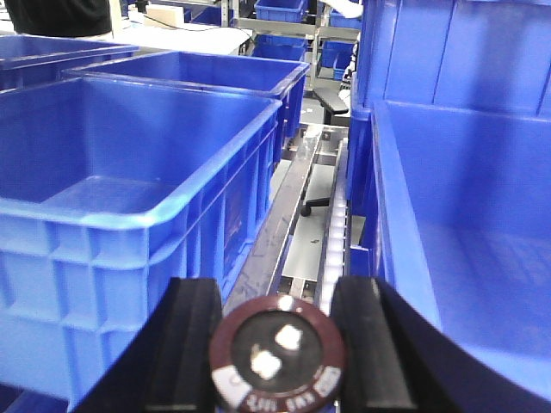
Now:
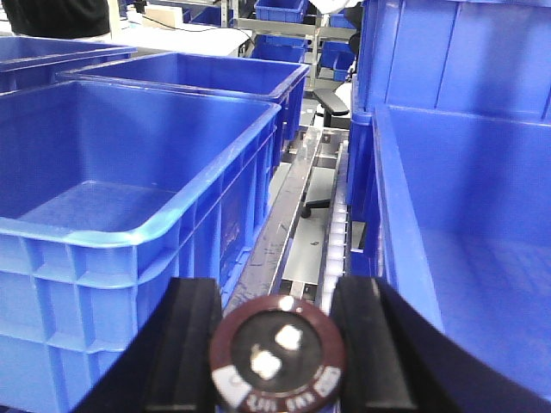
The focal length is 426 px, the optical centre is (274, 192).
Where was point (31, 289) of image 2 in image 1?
[47, 271]
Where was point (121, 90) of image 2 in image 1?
[126, 87]
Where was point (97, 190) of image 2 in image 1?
[102, 185]
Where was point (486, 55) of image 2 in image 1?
[482, 52]
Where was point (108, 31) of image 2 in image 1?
[110, 30]
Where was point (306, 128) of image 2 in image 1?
[306, 126]
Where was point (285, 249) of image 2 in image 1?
[285, 244]
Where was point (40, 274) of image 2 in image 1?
[57, 256]
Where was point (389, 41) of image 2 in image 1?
[388, 39]
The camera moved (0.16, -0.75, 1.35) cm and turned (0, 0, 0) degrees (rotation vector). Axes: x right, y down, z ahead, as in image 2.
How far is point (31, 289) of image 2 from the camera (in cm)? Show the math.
Match in image 1: (47, 271)
Lens distortion: small
With the camera's turn undone = (47, 271) rotated by (0, 0, 0) degrees = (47, 271)
Disparity in y = 271 - 289 = -18 px
Pixels from centre = 271 - 192 = 79 px
Depth = (focal length × move down - pixels from centre × move ahead) / disparity = (426 × (-0.75) - 79 × 1.35) / (-18) = (-319.5 - 106.65) / (-18) = -426.15 / (-18) = 23.7 cm
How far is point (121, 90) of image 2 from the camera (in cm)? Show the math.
Match in image 1: (126, 87)
Lens distortion: small
With the camera's turn undone = (126, 87) rotated by (0, 0, 0) degrees = (126, 87)
Disparity in x = 126 - 121 = 5 px, too small to triangulate
Estimated depth ≈ 59.9 cm
